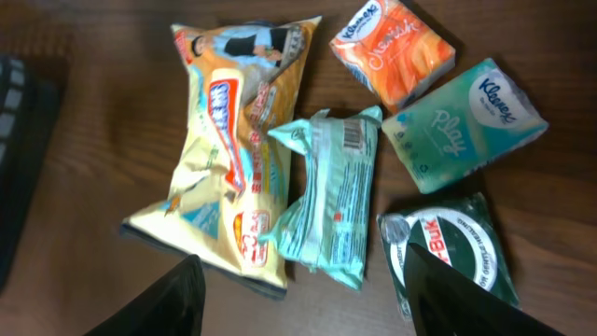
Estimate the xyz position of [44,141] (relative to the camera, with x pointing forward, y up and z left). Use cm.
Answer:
(40.3, 3.4, 33.8)

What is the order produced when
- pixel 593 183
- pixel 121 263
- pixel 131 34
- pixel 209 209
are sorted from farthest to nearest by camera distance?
1. pixel 131 34
2. pixel 121 263
3. pixel 209 209
4. pixel 593 183

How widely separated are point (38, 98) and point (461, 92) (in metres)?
0.48

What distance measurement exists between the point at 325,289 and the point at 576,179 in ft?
0.55

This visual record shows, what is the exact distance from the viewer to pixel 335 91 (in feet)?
0.80

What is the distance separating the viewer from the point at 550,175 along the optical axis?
0.576ft

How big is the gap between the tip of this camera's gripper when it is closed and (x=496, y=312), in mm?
54

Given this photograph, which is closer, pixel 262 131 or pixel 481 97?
pixel 481 97

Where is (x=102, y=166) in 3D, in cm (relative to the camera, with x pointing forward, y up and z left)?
(35.4, 0.0, 22.8)

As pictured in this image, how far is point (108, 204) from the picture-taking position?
1.104 ft

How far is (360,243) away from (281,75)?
0.13 metres

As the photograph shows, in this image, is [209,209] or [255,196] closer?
[255,196]

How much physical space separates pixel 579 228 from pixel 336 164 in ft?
0.46

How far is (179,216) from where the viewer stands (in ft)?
0.73

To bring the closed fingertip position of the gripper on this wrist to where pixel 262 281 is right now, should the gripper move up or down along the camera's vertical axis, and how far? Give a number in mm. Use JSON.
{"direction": "down", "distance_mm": 48}

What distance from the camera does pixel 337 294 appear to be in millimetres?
215

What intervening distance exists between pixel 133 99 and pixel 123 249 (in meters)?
0.17

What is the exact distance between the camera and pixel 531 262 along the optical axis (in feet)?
0.57

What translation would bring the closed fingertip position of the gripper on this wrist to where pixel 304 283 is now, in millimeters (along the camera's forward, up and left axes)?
(132, -53, -7)

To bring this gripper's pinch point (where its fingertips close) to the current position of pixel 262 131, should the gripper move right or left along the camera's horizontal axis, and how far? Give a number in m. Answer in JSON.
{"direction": "left", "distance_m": 0.023}

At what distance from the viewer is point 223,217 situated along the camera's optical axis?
23.0 cm

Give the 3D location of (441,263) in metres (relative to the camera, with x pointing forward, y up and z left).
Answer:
(0.081, -0.026, -0.039)

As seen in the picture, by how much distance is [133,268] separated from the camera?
30.3cm

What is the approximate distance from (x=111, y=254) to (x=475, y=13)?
15.59 inches

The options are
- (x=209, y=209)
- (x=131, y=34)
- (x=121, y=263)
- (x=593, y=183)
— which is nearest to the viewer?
(x=593, y=183)

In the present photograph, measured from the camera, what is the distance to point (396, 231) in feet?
0.60
